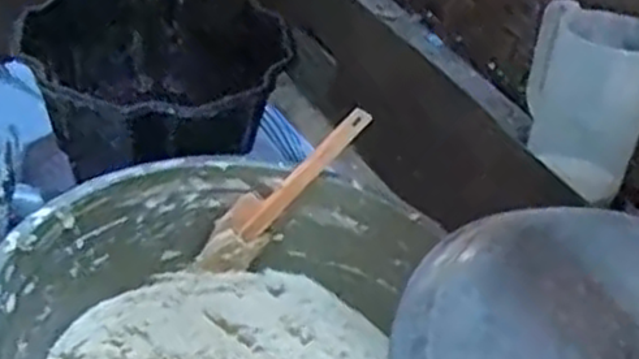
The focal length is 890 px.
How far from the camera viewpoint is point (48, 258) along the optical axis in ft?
2.438

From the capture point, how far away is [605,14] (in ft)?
3.035

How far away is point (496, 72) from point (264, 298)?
18.64 inches

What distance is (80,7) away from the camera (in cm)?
99.4

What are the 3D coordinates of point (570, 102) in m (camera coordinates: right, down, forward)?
(0.255, -0.078, 0.919)

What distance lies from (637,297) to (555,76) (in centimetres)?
33.9

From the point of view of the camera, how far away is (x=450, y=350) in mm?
591

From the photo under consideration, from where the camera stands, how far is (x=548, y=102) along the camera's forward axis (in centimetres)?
93.3

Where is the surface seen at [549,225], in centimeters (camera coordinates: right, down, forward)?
(17.9, 3.6, 70.0)

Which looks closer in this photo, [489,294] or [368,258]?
[489,294]

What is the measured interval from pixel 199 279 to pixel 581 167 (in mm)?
412

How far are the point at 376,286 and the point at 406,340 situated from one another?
0.226m

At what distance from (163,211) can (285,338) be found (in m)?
0.165

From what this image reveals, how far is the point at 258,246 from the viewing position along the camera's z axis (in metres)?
0.859

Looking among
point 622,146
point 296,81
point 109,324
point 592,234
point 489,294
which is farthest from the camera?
point 296,81

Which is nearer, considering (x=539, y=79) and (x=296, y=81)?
(x=539, y=79)

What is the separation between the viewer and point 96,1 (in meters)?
0.996

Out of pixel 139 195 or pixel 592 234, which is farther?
pixel 139 195

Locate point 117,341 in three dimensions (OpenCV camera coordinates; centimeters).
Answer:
(-17.9, 14.4, 77.7)

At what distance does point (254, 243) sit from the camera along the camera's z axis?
33.70 inches

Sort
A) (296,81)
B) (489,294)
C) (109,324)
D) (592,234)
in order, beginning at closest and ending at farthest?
(489,294) → (592,234) → (109,324) → (296,81)

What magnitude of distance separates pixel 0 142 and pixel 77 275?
14.72 inches

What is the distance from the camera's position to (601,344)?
597mm
